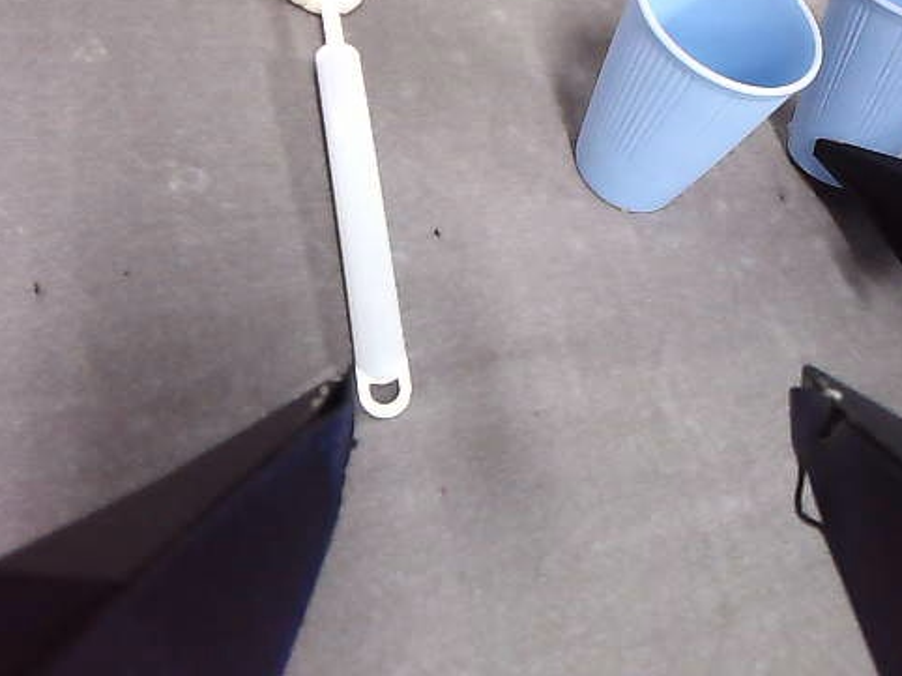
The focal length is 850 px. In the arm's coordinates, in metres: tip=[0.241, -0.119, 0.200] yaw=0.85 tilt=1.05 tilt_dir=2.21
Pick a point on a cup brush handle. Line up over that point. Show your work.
Cup brush handle: pixel (380, 352)
Where the gripper would land: (377, 648)
Gap right in the image: about -0.014 m
Gap up in the image: about 0.094 m
Image right, in the arm's axes = (cos(yaw), sin(yaw)) = (cos(0.85), sin(0.85)) = (0.660, 0.751)
Image up, in the arm's axes = (-sin(yaw), cos(yaw)) = (-0.751, 0.660)
Move = gap right * image right + gap up * image up = -0.014 * (0.660, 0.751) + 0.094 * (-0.751, 0.660) = (-0.080, 0.052) m
Goal = tip + move = (0.241, -0.119) + (-0.080, 0.052) = (0.161, -0.067) m
Distance to move = sqrt((-0.080)^2 + 0.052^2) = 0.095 m
Lined up to begin with (within 0.02 m)? 0.095 >= 0.02, so no
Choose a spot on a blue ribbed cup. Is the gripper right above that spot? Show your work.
Blue ribbed cup: pixel (717, 40)
Where the gripper would land: (377, 648)
Gap right in the image: about 0.110 m
Gap up in the image: about 0.248 m
Image right, in the arm's axes = (cos(yaw), sin(yaw)) = (cos(0.85), sin(0.85)) = (0.660, 0.751)
Image up, in the arm's axes = (-sin(yaw), cos(yaw)) = (-0.751, 0.660)
Move = gap right * image right + gap up * image up = 0.110 * (0.660, 0.751) + 0.248 * (-0.751, 0.660) = (-0.114, 0.246) m
Goal = tip + move = (0.241, -0.119) + (-0.114, 0.246) = (0.127, 0.127) m
Distance to move = sqrt((-0.114)^2 + 0.246^2) = 0.271 m
Lined up (within 0.02 m)? 0.271 >= 0.02, so no
